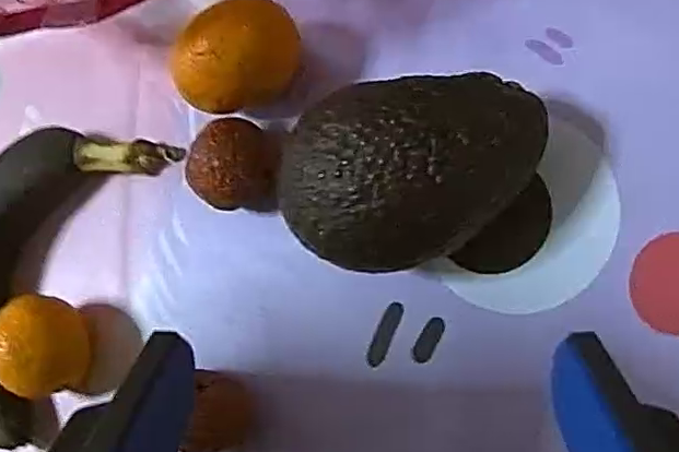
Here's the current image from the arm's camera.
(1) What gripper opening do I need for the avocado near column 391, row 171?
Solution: 5.2 cm, roughly.
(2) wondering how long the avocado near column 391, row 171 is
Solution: Somewhere around 7.3 cm.
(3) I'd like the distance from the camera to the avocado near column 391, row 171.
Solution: 17.5 cm, roughly.
